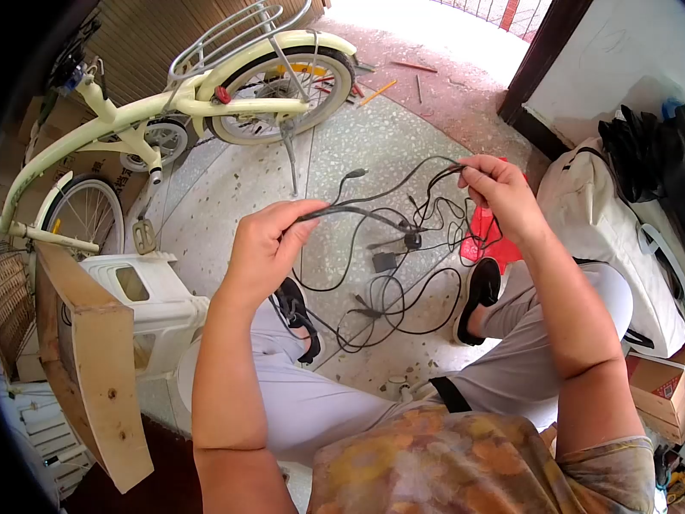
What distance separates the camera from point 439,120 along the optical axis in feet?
2.222

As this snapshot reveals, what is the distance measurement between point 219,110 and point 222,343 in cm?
44.0

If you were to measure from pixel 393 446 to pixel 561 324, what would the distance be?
0.726 feet

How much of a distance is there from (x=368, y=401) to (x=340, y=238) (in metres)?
0.431

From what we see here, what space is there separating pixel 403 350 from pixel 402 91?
0.785 m

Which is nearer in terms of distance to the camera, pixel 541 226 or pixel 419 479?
pixel 419 479

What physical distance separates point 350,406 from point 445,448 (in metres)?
0.183

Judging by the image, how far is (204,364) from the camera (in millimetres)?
211

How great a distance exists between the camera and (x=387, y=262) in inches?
25.72

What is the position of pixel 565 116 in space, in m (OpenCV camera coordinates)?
(0.592, -0.406, 0.450)

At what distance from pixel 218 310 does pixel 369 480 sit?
0.210m

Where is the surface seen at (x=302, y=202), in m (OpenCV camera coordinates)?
(-0.037, -0.049, 0.235)

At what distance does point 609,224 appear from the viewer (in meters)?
0.289

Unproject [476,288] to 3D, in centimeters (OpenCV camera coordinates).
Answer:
(30.7, 7.1, 54.6)

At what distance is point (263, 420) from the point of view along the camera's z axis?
239 millimetres

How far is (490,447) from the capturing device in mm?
171

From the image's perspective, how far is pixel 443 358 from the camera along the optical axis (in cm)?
61.6

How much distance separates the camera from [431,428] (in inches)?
9.53

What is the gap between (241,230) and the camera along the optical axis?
0.223m
